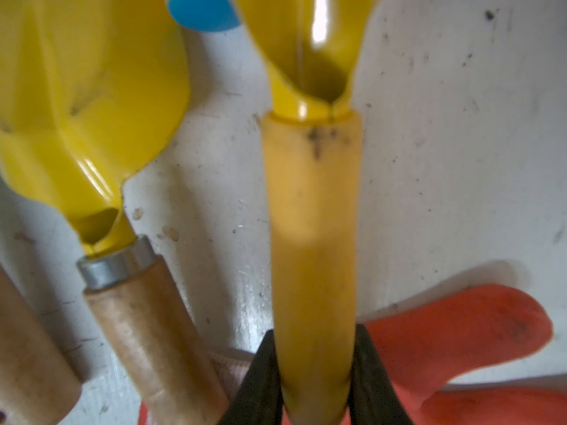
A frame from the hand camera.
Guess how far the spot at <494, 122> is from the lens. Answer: 8.0 cm.
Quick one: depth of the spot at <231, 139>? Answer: 9.1 cm.
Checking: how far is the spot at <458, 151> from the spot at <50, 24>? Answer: 12.9 cm.
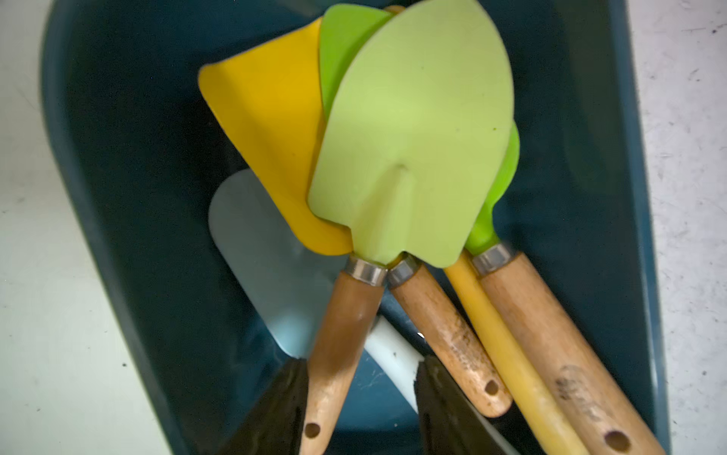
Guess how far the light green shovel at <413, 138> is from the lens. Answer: 10.3 cm.
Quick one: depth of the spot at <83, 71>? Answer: 6.7 cm.
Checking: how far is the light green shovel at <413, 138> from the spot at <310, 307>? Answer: 9.2 cm.
